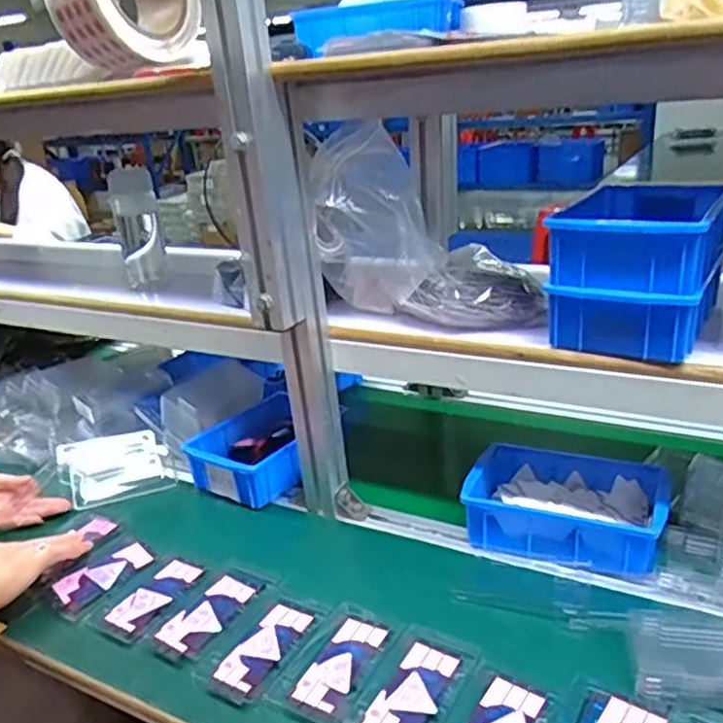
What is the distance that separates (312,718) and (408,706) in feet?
0.26

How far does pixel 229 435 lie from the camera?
935 millimetres

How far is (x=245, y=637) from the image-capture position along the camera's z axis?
2.081 ft

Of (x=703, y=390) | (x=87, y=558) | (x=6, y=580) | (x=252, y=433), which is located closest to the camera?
(x=703, y=390)

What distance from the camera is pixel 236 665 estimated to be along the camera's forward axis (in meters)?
0.60

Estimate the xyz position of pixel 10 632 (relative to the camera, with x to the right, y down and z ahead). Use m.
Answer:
(-0.353, 0.272, 0.680)

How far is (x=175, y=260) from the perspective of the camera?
1.00 meters

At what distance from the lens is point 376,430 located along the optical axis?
3.548 feet

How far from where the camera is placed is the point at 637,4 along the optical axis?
25.77 inches

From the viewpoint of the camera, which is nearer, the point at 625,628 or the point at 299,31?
the point at 625,628

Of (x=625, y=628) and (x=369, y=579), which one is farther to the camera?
(x=369, y=579)

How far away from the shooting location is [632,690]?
547mm

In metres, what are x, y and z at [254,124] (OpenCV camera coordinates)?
(-0.098, -0.215, 0.631)

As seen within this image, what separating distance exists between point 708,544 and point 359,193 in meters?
0.50

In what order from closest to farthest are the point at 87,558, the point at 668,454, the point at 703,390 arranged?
1. the point at 703,390
2. the point at 87,558
3. the point at 668,454

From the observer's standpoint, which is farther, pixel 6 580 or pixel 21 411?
pixel 21 411

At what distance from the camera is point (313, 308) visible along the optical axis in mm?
742

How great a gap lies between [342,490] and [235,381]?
0.32m

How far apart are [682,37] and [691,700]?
1.616 ft

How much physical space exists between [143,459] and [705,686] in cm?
72.7

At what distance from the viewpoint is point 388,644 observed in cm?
61.6

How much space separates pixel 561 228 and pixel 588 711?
0.40 m

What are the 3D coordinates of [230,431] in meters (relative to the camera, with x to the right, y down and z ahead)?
(-0.180, 0.097, 0.938)
